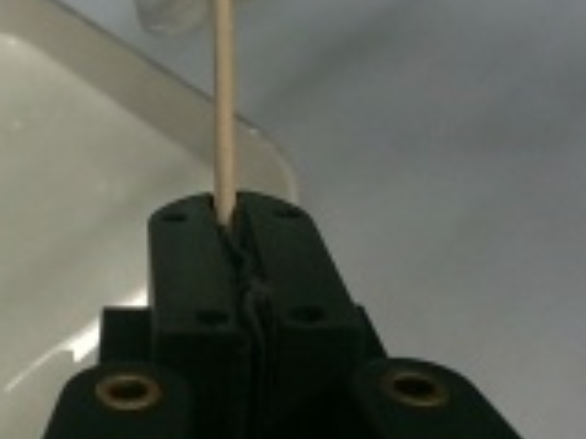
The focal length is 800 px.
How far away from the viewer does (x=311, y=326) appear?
0.262ft

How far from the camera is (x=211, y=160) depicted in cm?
24.2

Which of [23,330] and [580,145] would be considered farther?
[580,145]

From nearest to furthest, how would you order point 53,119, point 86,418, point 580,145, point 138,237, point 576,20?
1. point 86,418
2. point 138,237
3. point 53,119
4. point 580,145
5. point 576,20

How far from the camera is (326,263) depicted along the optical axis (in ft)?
0.31

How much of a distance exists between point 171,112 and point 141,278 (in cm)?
5.7

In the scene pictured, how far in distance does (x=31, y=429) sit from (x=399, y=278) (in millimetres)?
109

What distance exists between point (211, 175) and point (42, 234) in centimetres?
5.4

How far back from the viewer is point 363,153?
260 millimetres

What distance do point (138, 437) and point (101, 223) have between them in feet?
0.54

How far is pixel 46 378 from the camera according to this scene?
0.19 m

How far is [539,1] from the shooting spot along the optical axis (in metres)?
0.33

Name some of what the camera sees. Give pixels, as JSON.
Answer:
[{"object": "wooden skewer", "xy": [222, 71]}]

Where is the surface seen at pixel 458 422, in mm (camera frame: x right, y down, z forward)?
(14, 18, 72)

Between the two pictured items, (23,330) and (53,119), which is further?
(53,119)

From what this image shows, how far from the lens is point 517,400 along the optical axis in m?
0.21

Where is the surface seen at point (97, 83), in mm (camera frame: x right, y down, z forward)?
(-64, -45, 257)

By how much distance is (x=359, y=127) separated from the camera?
0.879ft
